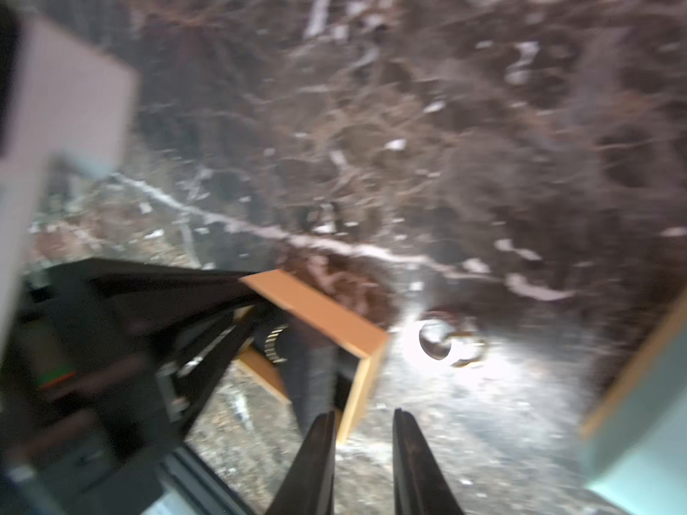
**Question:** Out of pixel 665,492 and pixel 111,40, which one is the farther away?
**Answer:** The farther one is pixel 111,40.

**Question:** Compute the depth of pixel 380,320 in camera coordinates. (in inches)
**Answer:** 5.7 inches from the camera.

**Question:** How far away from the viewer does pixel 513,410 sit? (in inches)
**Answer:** 4.8 inches, roughly.

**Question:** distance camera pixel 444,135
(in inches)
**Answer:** Somewhere near 4.6 inches.

